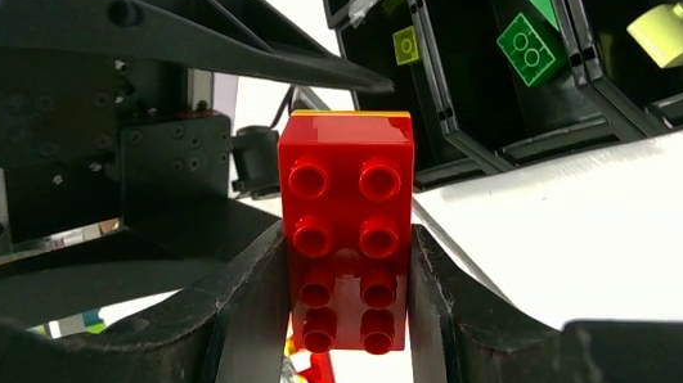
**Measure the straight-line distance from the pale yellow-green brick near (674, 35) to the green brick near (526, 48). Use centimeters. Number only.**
11.6

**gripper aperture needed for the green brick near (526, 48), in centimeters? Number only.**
3.8

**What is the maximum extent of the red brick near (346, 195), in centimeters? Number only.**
6.9

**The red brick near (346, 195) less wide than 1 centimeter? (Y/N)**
N

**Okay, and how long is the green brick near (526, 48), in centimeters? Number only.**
5.3

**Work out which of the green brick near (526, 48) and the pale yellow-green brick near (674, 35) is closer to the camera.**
pale yellow-green brick

